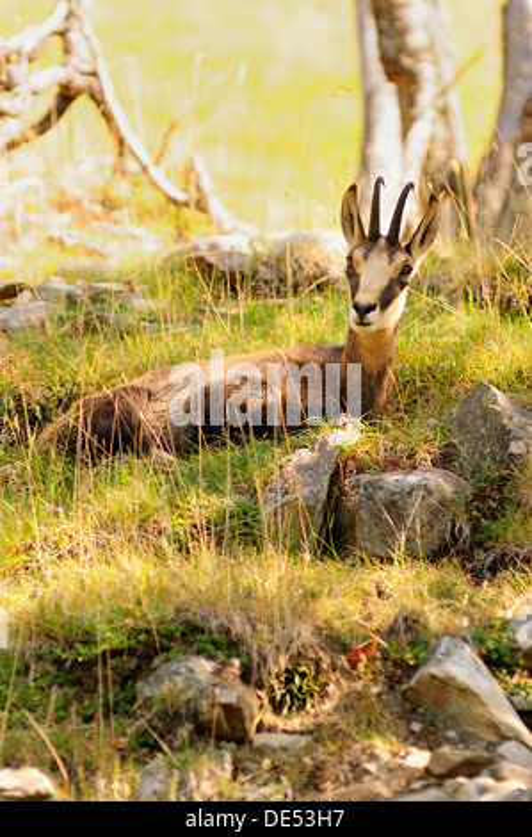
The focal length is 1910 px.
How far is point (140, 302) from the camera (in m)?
15.16
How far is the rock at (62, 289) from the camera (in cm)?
1555.5
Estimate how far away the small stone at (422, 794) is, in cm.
672.5
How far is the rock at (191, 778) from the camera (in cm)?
692.6
